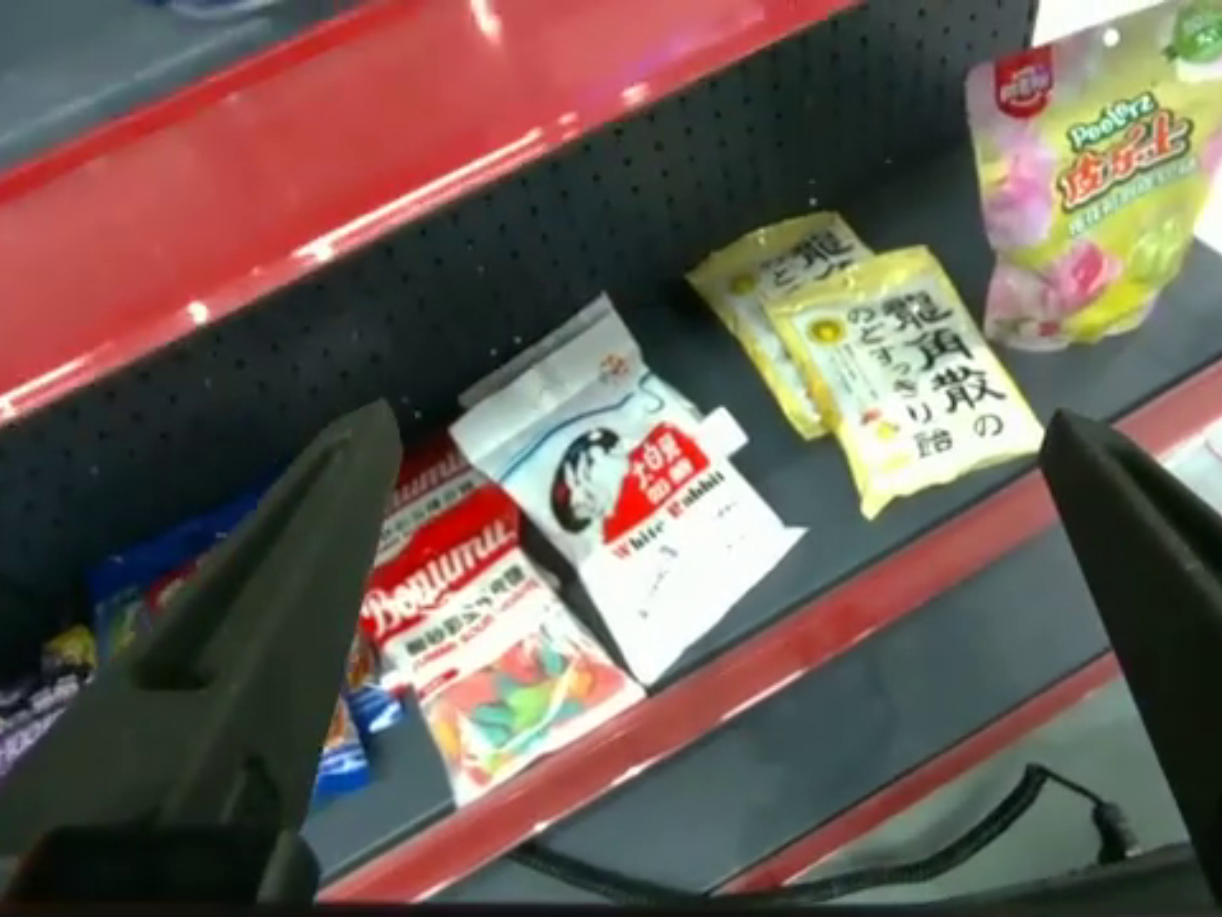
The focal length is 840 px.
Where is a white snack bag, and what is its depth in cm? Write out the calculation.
Pixel: (668, 533)
Edge pixels: (522, 373), (725, 611)
Span in the image = sqrt((725 - 522)**2 + (611 - 373)**2) = 313 px
Actual span ~ 21.1 cm
Distance from the camera = focal length * actual span / span in the image = 840 * 21.1 / 313 = 56.6 cm
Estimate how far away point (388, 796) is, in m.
0.498
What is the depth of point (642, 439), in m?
0.548
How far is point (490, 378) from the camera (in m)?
0.639
